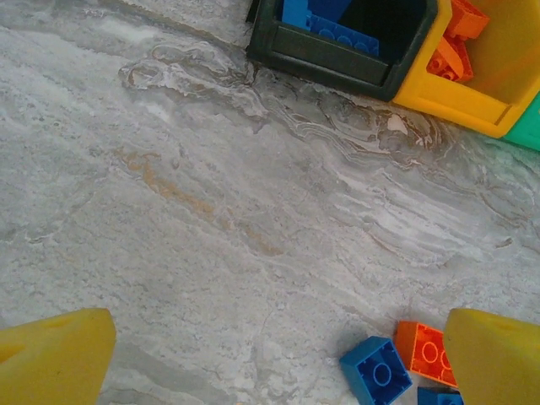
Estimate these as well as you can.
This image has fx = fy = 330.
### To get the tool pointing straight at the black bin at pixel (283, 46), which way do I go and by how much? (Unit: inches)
Right 0 inches; up 3 inches

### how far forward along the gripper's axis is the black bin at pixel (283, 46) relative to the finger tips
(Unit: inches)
7 inches

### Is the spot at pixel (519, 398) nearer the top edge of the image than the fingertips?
No

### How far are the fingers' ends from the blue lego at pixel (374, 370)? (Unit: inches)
6 inches

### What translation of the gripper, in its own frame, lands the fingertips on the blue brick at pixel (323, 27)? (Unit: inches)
Right 1 inch; up 3 inches; forward 9 inches

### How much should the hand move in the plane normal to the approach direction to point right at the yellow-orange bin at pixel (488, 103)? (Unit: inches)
Right 7 inches; up 1 inch

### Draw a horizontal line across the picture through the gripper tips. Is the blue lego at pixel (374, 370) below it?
Yes

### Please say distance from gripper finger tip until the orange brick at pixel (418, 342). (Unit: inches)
7 inches

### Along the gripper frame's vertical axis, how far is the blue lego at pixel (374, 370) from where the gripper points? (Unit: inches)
Down 4 inches

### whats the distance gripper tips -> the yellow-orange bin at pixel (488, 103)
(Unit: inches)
11 inches

